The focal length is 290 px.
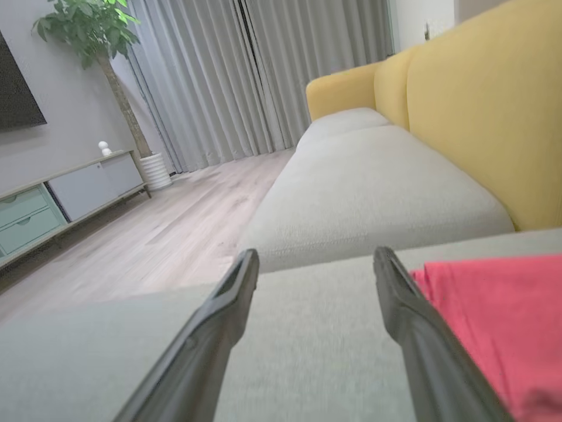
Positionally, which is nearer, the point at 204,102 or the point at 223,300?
the point at 223,300

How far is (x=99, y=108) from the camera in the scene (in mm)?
3086

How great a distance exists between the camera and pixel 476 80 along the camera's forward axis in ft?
1.986

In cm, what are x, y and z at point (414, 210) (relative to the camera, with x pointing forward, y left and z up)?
(51.2, -24.7, 0.2)

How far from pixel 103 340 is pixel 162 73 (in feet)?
12.696

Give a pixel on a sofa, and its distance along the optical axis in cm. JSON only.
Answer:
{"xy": [370, 175], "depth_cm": 69.6}

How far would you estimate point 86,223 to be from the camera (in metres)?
2.734

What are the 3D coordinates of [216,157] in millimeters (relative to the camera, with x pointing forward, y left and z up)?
(3915, 817, 678)

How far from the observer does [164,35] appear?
346.5 cm

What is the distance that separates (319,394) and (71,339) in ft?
1.176

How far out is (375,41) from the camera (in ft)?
10.144

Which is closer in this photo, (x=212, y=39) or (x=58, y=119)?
(x=58, y=119)

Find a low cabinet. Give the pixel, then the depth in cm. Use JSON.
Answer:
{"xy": [24, 204], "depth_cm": 193.3}

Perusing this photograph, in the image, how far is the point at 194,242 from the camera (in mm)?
1625

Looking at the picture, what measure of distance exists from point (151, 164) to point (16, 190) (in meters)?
1.389

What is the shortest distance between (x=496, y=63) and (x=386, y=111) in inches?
56.99

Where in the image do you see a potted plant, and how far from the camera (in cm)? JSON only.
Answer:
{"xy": [95, 30], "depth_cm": 277.0}

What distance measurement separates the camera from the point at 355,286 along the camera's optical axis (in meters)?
0.320

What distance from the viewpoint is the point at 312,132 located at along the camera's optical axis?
6.093ft

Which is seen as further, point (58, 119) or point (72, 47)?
point (72, 47)
